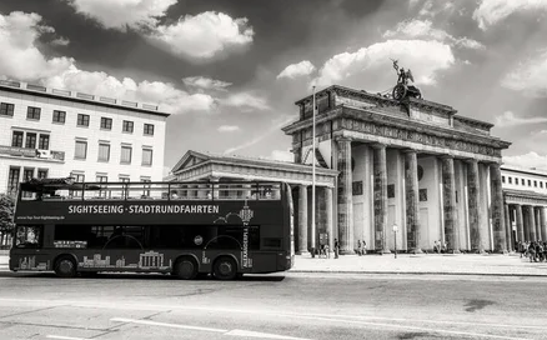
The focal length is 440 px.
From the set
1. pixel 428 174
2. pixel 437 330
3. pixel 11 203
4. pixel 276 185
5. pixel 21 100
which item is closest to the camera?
pixel 437 330

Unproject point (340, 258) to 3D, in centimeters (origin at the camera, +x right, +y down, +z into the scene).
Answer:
(601, 790, 3951)

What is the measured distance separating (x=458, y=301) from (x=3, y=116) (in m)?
47.8

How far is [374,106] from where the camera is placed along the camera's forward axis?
52.0m

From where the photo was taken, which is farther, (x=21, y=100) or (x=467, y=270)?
(x=21, y=100)

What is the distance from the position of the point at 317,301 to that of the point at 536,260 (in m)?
31.3

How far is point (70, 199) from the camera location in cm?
1969

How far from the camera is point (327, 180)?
149 feet

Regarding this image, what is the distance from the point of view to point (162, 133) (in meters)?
54.4

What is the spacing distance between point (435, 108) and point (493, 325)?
173 ft

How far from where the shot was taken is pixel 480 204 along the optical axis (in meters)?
61.8

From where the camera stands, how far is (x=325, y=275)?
21605 mm

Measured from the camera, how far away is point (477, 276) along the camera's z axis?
2124 cm

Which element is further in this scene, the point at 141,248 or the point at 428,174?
the point at 428,174

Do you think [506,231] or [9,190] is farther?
[506,231]

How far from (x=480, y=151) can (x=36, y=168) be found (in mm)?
55383

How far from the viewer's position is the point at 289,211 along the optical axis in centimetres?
1914

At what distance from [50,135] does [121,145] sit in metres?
7.34

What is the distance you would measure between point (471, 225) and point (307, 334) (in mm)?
59400

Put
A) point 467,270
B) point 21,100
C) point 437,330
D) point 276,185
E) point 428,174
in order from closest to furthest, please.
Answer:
1. point 437,330
2. point 276,185
3. point 467,270
4. point 21,100
5. point 428,174

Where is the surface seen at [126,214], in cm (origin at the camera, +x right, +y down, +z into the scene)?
(-631, 191, 1925)

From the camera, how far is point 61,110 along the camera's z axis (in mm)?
48615

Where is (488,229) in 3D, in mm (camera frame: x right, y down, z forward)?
(31041, 8548, 62774)
